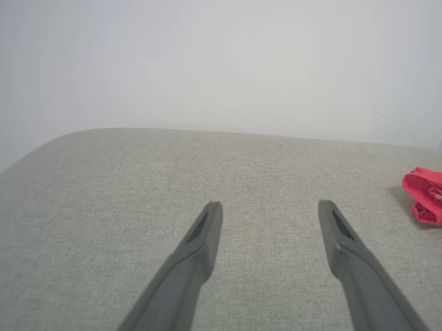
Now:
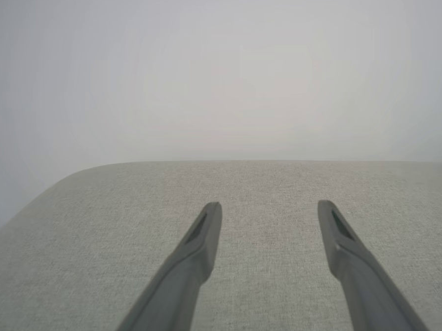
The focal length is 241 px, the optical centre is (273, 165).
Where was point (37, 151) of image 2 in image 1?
[24, 115]
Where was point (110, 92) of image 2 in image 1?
[103, 60]
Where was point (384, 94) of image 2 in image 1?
[365, 82]
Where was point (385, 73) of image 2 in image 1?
[368, 62]
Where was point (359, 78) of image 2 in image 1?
[343, 65]
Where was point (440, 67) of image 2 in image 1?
[417, 61]
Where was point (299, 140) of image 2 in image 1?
[284, 120]
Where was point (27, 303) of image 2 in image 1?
[30, 230]
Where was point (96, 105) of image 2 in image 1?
[87, 71]
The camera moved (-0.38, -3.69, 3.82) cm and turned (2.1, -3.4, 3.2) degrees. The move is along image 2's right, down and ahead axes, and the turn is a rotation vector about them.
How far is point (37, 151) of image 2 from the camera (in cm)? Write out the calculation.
Match in image 1: (24, 115)
Lens distortion: too large to triangulate
Depth by eye ≈ 60.3 cm
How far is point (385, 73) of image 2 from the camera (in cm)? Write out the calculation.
Match in image 1: (368, 62)
Lens distortion: small
Corrected for the turn = (368, 62) rotated by (-2.1, 3.4, -3.2) degrees = (378, 64)
Parallax in y = 64 - 73 = -9 px, too small to triangulate
Depth by eye ≈ 57.2 cm
